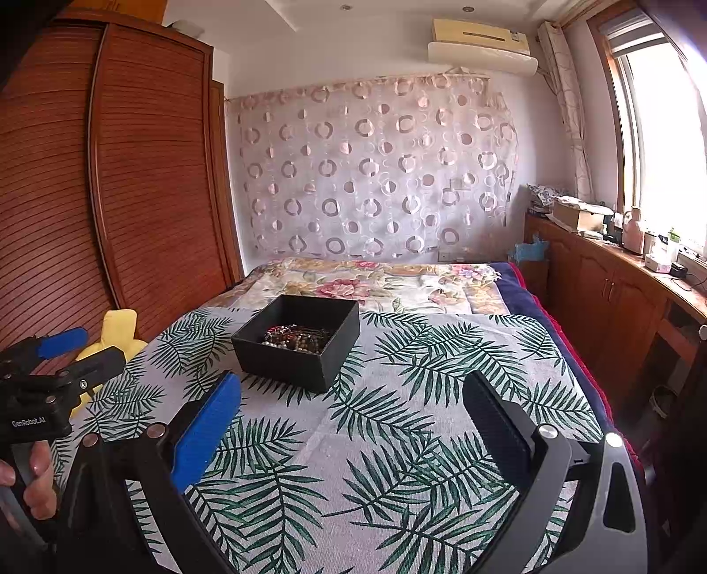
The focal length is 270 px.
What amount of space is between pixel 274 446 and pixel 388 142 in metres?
2.09

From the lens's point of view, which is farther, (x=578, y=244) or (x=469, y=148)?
(x=469, y=148)

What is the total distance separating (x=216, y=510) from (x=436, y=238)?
7.140 feet

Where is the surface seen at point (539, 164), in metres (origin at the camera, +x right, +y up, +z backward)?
(1.517, 1.088, -1.619)

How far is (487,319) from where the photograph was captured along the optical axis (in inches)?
15.81

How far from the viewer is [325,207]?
211.1 centimetres

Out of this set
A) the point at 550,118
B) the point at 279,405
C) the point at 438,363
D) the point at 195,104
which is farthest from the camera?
the point at 550,118

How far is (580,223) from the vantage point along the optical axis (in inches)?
44.84

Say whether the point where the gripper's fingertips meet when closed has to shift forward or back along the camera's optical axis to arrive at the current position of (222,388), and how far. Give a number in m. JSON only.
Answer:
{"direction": "back", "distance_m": 0.036}

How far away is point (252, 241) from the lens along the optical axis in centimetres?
233.2

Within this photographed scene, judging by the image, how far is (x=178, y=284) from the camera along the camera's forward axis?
1.04m

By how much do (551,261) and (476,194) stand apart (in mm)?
768

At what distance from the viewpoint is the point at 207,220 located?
1212mm

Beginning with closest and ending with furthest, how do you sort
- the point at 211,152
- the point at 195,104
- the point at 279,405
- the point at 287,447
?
the point at 287,447 < the point at 279,405 < the point at 195,104 < the point at 211,152

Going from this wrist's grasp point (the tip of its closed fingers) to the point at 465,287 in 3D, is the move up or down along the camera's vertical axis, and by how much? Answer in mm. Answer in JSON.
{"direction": "up", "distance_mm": 85}

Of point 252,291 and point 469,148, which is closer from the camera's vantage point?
point 252,291

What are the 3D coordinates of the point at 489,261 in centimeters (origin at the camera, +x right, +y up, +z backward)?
(113.1, 30.4, -202.4)

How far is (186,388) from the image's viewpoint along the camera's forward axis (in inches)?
12.06

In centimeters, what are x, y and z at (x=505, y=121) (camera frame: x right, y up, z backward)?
(119.2, 137.6, -153.6)

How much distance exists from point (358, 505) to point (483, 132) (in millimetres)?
2263

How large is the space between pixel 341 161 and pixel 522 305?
1.66m

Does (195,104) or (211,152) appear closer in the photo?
(195,104)

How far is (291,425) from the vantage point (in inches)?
10.10

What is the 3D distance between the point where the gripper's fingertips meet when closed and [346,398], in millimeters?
177

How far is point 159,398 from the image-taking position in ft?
0.93

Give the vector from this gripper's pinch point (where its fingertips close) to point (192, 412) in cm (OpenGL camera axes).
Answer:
(-5.5, -0.2, 5.5)

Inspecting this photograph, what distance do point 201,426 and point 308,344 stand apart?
0.922ft
